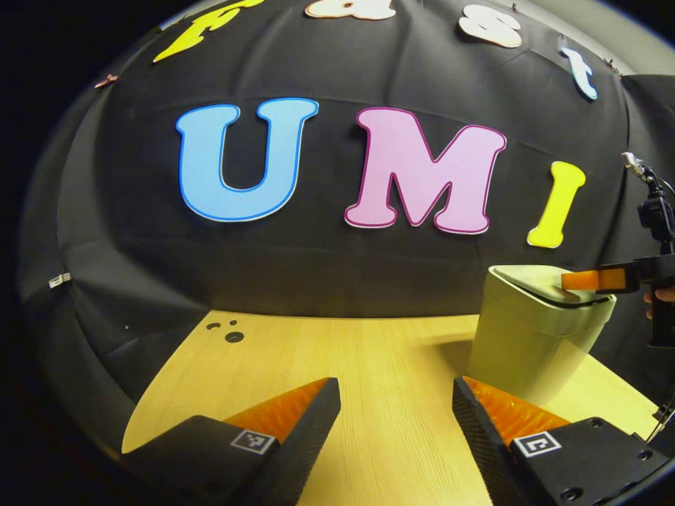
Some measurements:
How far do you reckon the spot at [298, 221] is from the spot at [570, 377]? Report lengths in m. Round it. 0.67m
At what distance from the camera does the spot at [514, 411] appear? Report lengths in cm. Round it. 7cm
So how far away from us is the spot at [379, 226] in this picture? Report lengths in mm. 557mm
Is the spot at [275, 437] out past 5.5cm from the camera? Yes
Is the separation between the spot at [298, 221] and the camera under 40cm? No
